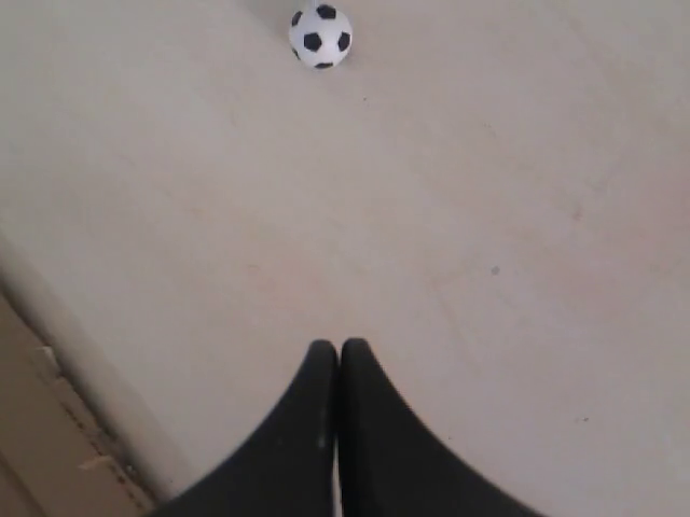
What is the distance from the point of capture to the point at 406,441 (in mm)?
77

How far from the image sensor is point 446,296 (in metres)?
0.295

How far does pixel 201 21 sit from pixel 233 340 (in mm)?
200

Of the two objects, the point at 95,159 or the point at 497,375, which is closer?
the point at 497,375

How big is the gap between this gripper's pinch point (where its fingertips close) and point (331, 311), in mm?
188

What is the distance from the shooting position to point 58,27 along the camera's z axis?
35.4cm

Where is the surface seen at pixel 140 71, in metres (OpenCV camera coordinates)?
(-0.130, -0.106, 0.342)

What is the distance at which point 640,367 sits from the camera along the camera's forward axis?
10.81 inches

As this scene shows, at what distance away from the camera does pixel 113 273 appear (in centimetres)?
33.6

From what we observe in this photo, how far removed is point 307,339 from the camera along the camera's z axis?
30.9 centimetres

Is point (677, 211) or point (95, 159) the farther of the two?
point (95, 159)

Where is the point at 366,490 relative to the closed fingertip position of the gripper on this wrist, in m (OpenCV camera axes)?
(0.003, -0.001, -0.055)

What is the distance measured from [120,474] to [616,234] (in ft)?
1.032

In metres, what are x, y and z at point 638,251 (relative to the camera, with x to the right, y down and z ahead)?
(0.153, 0.007, 0.278)

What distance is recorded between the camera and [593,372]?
27.9 cm

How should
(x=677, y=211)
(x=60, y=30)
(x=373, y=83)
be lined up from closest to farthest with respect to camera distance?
(x=677, y=211), (x=373, y=83), (x=60, y=30)

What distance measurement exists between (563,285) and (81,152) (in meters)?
0.304

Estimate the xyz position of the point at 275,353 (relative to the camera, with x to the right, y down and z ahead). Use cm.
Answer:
(-4.0, 6.9, 31.2)

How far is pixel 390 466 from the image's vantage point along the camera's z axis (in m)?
0.070

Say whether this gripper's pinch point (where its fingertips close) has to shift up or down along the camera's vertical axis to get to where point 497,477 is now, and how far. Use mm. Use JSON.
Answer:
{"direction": "down", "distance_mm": 96}

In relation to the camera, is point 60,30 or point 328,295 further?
point 60,30

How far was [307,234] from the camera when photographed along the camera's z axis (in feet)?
1.026

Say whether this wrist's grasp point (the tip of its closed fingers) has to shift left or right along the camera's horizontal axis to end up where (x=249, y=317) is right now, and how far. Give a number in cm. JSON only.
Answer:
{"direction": "left", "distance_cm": 5.5}

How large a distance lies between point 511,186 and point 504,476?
15.5cm

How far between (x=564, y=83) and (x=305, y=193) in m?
0.155

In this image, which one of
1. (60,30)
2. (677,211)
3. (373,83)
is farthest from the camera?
(60,30)

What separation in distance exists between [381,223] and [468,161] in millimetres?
60
